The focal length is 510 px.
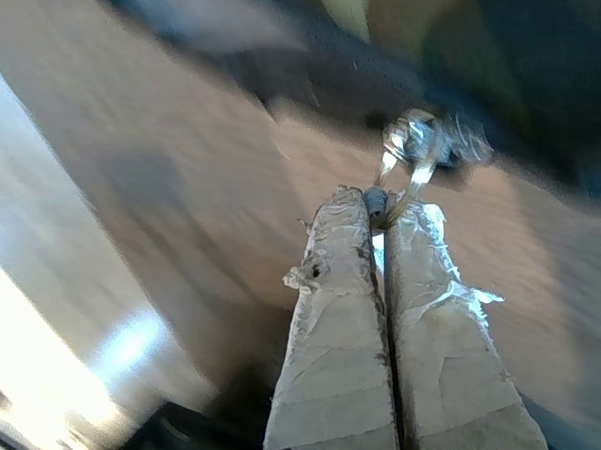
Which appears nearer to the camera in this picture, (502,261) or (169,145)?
(502,261)

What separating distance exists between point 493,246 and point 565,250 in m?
0.050

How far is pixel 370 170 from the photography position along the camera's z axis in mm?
396

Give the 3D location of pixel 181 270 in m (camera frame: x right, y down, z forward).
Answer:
(-0.156, 0.061, 0.683)

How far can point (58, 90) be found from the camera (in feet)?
1.885

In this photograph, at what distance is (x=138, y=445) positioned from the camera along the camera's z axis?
1.425ft

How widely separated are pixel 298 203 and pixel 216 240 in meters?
0.153

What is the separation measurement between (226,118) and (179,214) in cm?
18.0

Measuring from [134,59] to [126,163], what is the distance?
0.484 ft

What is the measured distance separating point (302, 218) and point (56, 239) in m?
0.532

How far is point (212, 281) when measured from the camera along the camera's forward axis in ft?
2.150

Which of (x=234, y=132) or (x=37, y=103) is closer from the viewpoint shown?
(x=234, y=132)

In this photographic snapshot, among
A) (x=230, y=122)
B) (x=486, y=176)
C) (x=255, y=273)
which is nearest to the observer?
(x=486, y=176)

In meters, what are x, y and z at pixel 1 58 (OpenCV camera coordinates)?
(-0.335, -0.187, 0.600)

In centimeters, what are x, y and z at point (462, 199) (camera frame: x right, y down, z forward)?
(11.6, -1.8, 36.4)

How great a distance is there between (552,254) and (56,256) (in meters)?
0.800

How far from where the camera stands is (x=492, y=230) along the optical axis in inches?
14.43

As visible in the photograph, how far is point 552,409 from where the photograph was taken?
44.7 cm

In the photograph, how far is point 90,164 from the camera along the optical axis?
2.090 feet

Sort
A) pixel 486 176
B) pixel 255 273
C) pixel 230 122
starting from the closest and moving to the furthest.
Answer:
pixel 486 176 → pixel 230 122 → pixel 255 273

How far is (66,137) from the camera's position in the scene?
2.059 ft

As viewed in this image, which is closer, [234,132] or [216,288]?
[234,132]

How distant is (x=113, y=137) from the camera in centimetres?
57.4
